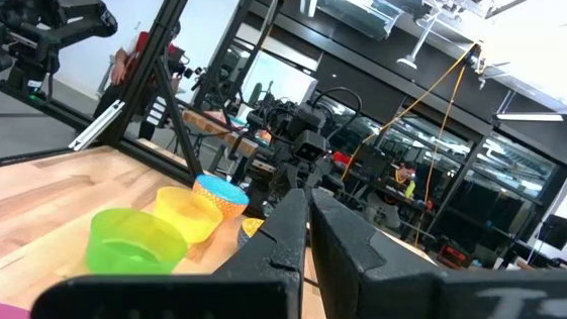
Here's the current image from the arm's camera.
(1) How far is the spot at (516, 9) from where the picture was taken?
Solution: It's about 322 cm away.
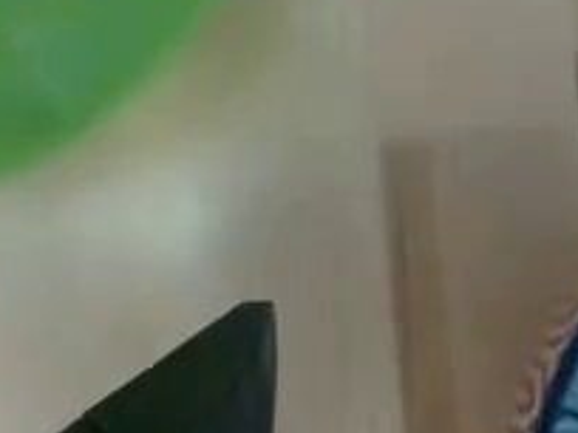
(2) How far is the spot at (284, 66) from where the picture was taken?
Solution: It's about 18 cm away.
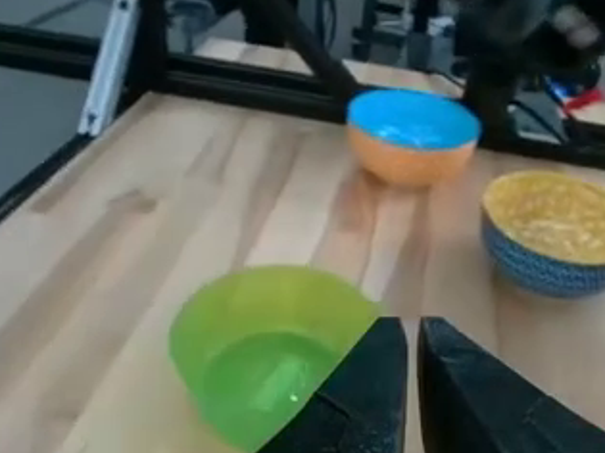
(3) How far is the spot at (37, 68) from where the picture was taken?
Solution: It's about 72 cm away.
